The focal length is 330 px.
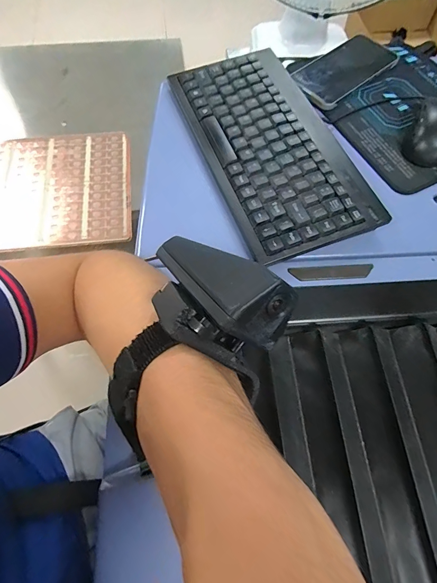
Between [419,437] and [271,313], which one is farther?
[419,437]

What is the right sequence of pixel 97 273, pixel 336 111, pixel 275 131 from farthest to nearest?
1. pixel 336 111
2. pixel 275 131
3. pixel 97 273

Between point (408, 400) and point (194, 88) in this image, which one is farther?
point (194, 88)

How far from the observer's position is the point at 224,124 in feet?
1.248

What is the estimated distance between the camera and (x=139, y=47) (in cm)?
86.5

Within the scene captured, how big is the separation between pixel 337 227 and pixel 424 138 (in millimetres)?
179

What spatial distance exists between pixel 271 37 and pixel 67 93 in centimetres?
55.2

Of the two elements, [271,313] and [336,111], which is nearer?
[271,313]

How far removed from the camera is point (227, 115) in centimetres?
38.7

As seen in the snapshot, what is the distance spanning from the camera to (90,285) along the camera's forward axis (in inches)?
8.49

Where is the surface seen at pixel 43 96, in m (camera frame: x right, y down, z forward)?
(-0.467, -0.519, 0.869)

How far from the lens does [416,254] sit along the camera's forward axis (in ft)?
1.117

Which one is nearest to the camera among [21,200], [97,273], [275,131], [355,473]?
[97,273]

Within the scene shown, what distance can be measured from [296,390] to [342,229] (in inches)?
6.44

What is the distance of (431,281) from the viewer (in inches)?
13.04

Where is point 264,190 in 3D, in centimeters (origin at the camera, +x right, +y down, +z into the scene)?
(4.8, -10.6, 34.2)

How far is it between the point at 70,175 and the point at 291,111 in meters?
0.530

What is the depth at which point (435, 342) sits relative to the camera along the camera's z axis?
0.312 metres

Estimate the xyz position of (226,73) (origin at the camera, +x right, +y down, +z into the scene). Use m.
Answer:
(0.010, -0.277, 0.414)

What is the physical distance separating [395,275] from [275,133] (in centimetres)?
20.4

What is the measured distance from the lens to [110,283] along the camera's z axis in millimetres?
223

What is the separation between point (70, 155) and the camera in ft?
2.427

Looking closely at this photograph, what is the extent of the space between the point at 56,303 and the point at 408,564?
0.316 meters
